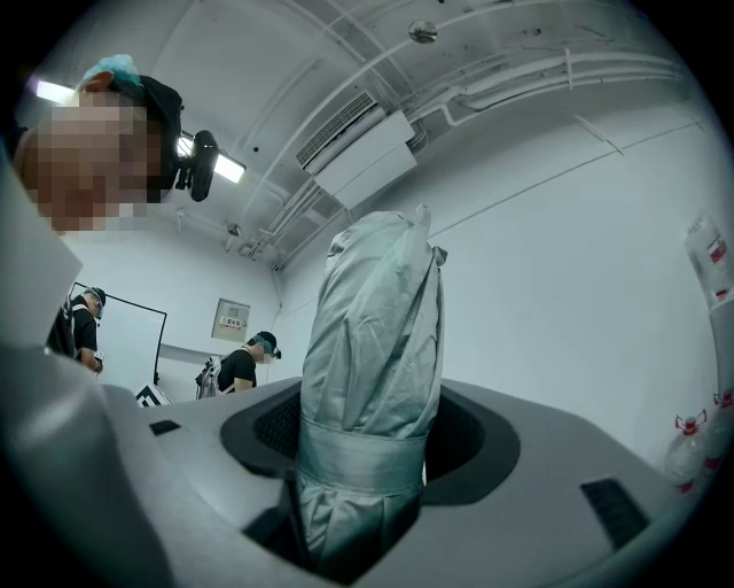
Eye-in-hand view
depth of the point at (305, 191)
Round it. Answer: 1.9 m.
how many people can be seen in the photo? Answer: three people
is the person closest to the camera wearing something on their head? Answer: yes, they are
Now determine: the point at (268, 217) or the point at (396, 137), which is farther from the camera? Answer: The point at (268, 217).
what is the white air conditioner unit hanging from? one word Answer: ceiling
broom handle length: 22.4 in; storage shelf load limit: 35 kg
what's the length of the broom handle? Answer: 22.4 in
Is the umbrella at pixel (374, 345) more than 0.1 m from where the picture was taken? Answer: No.
